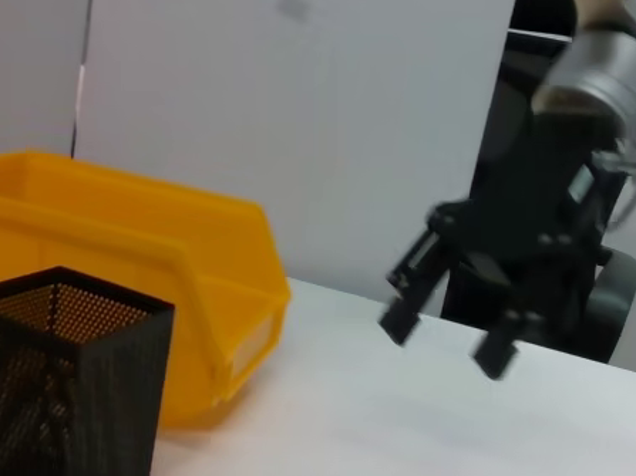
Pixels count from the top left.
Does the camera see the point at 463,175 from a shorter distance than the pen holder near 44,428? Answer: no
